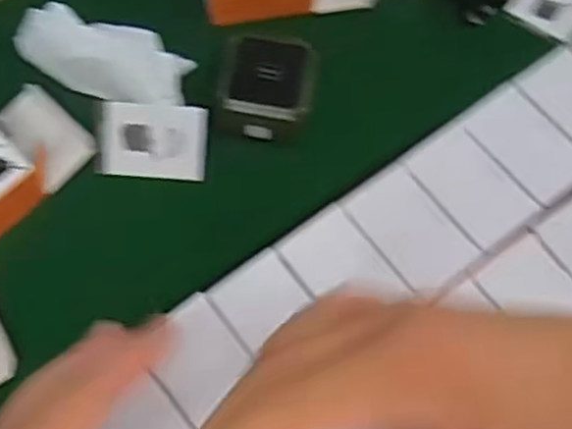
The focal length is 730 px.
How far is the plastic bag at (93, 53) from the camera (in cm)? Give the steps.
Edges: (15, 32), (181, 84)
Actual span ~ 16.6 cm
Span in pixels = sqrt((181 - 15)**2 + (84 - 32)**2) = 174 px
Depth = focal length * actual span / span in pixels = 730 * 16.6 / 174 = 69.6 cm
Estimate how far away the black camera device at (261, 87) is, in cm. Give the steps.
Edges: (266, 35), (266, 141)
Actual span ~ 10.3 cm
Span in pixels = 141 - 35 = 106 px
Depth = focal length * actual span / span in pixels = 730 * 10.3 / 106 = 70.9 cm
